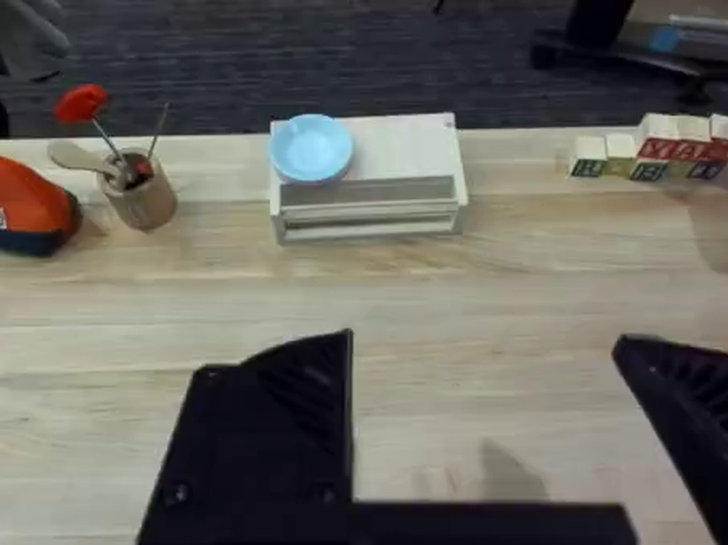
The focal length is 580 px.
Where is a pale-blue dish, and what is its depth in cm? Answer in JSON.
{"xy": [312, 142], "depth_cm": 56.2}
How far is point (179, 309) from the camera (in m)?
0.561
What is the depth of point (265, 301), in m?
0.563
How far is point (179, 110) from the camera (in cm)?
183.0
